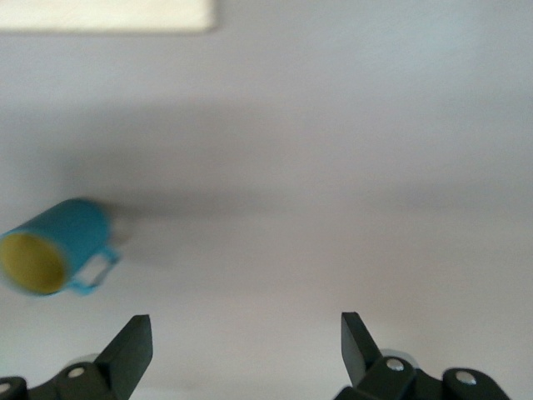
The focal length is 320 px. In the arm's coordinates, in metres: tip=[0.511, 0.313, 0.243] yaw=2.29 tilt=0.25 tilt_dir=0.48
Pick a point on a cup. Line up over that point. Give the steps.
Cup: pixel (45, 252)
Spot straight below the gripper: (269, 180)
Gap right in the picture ≈ -0.249 m
Gap up in the picture ≈ -0.065 m
Picture right, in the arm's axes = (cos(yaw), sin(yaw)) = (cos(2.29), sin(2.29)) = (-0.659, 0.752)
Picture up, in the arm's axes = (-sin(yaw), cos(yaw)) = (-0.752, -0.659)
Move = gap right * picture right + gap up * picture up = -0.249 * (-0.659, 0.752) + (-0.065) * (-0.752, -0.659) = (0.213, -0.144) m
Goal = tip + move = (0.511, 0.313) + (0.213, -0.144) = (0.724, 0.169) m
Length of the move = sqrt(0.213^2 + (-0.144)^2) = 0.257 m
Lined up to begin with (within 0.02 m)? 0.257 >= 0.02, so no
